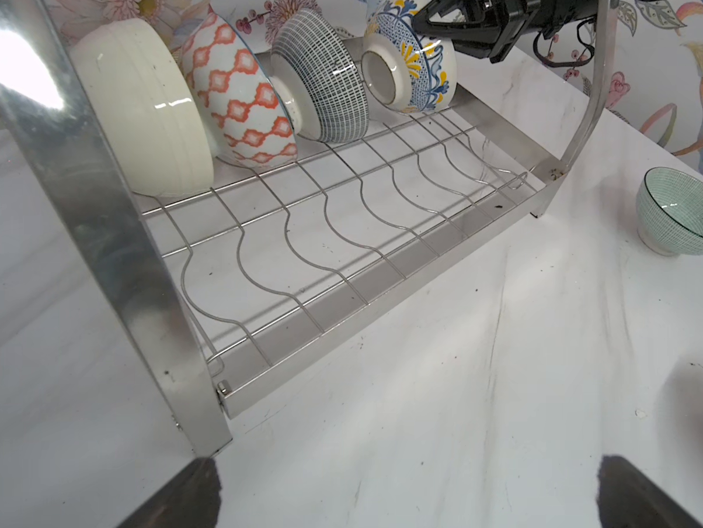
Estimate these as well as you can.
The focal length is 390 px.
Operator: In the picture, do the jaws of the gripper sit to the left or to the right of the cream bowl at (145, 105)?
Robot: right
Operator: Would the fingertips end up beyond the cream bowl at (145, 105) if the gripper moved forward exactly 13 centimeters? Reply YES or NO.
Robot: NO
